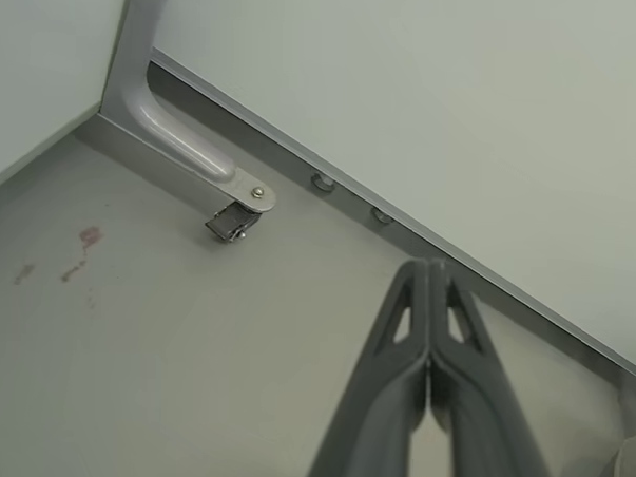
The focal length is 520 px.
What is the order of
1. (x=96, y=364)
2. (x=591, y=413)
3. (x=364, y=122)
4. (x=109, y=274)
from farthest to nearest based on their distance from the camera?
(x=591, y=413)
(x=364, y=122)
(x=109, y=274)
(x=96, y=364)

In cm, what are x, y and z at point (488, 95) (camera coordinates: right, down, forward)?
(20.1, -17.0, 58.3)

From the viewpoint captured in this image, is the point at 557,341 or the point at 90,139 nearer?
the point at 90,139

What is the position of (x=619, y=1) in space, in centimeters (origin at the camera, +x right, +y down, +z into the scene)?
(30.5, -24.3, 47.6)

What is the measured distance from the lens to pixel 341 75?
2.057 ft

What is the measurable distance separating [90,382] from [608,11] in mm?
621

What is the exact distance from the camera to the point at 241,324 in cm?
60.4

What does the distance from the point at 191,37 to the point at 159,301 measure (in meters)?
0.318

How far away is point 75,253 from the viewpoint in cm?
57.2

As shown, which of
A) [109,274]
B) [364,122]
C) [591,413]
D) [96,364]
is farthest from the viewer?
[591,413]

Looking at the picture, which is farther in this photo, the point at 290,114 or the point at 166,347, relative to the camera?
the point at 290,114

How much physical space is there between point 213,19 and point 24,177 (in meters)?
0.269

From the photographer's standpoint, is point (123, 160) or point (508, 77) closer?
point (508, 77)

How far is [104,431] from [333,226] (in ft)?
1.316

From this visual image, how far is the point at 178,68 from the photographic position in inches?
27.26

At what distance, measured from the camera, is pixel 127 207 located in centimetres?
63.2

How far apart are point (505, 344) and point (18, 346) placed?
0.643 m

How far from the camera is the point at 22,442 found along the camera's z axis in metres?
0.455

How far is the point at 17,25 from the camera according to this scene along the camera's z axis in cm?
38.0

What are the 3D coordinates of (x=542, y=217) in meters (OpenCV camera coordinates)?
(0.309, -0.030, 0.666)

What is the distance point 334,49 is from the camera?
23.90 inches

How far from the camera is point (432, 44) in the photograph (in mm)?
568

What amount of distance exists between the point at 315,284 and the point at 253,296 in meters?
0.092
